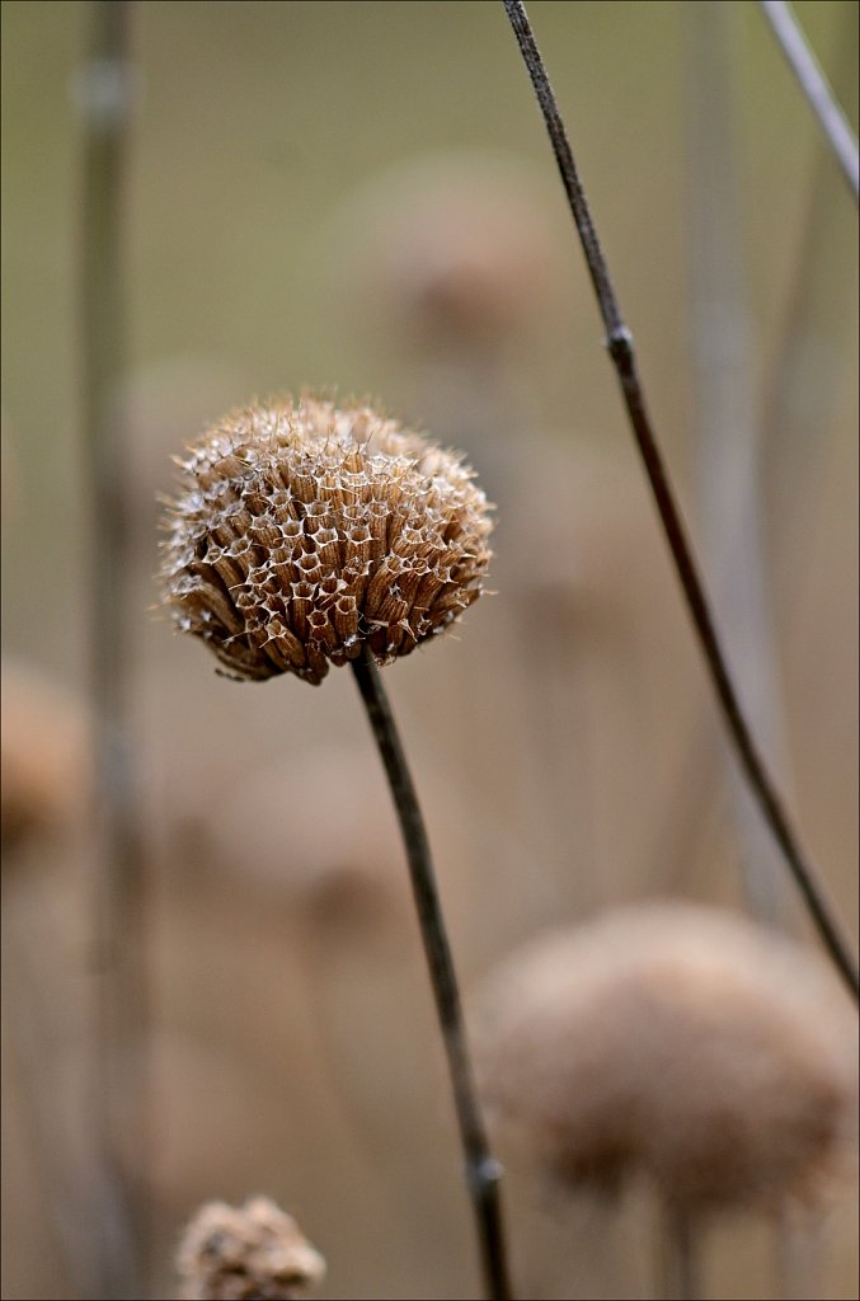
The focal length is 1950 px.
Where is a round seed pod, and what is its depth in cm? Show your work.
Pixel: (672, 1058)
Opposite edges: (477, 1019), (854, 1094)
Size in the image = sqrt((854 - 477)^2 + (1094 - 1019)^2) = 384 px
True size ≈ 2.9 cm
Distance from the camera = focal length * true size / size in the image = 1950 * 2.9 / 384 = 14.7 cm
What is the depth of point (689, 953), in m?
0.154
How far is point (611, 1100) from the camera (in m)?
0.143
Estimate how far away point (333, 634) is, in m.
0.112
